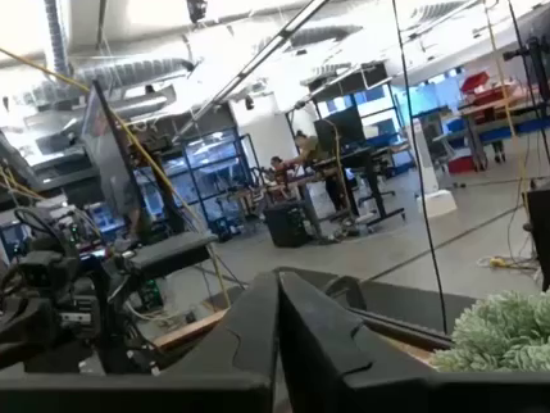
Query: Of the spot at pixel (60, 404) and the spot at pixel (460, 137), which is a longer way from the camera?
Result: The spot at pixel (460, 137) is further away.
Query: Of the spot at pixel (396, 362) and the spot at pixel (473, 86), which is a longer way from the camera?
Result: The spot at pixel (473, 86) is further away.
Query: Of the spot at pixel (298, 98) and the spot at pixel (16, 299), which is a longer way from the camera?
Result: The spot at pixel (298, 98) is further away.
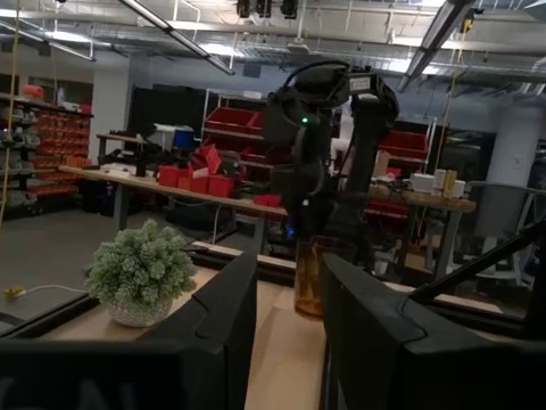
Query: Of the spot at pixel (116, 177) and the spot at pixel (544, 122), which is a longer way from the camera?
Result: The spot at pixel (544, 122) is further away.
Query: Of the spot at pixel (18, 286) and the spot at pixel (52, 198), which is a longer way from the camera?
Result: The spot at pixel (52, 198) is further away.
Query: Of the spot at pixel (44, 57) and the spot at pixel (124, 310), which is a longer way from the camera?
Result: The spot at pixel (44, 57) is further away.
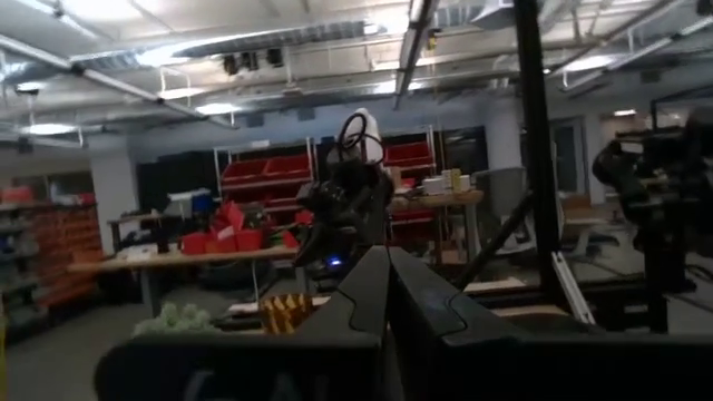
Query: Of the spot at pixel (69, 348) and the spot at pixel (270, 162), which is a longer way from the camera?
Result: The spot at pixel (270, 162) is further away.
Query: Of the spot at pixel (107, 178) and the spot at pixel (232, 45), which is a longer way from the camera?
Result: The spot at pixel (107, 178) is further away.
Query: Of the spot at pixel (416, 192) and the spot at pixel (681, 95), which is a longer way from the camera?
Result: The spot at pixel (681, 95) is further away.
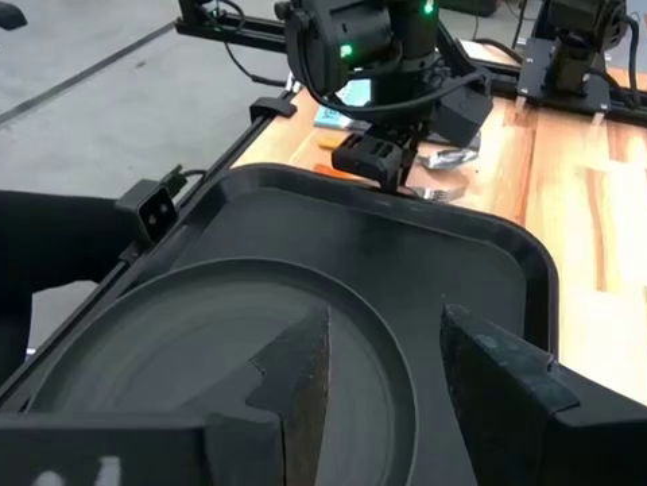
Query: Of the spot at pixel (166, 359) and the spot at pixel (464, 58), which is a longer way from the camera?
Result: The spot at pixel (464, 58) is further away.
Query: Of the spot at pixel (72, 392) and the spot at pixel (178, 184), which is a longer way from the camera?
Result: The spot at pixel (178, 184) is further away.
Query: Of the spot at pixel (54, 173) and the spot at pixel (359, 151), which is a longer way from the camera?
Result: The spot at pixel (54, 173) is further away.
